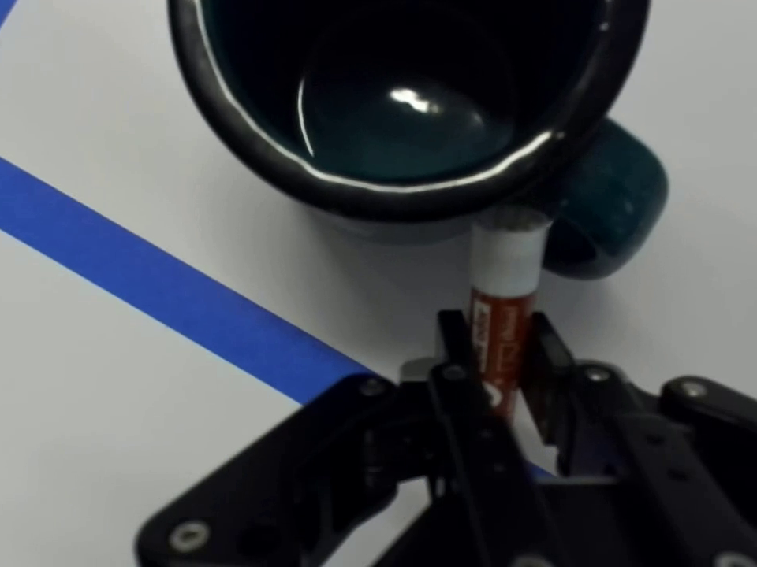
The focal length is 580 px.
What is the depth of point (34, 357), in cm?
22.1
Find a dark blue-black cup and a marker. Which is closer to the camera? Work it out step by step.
Dark blue-black cup: at (414, 111), depth: about 20.5 cm
Marker: at (512, 227), depth: about 14.7 cm
Depths: 14.7 < 20.5
Answer: marker
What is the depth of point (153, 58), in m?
0.221
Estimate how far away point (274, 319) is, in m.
0.217
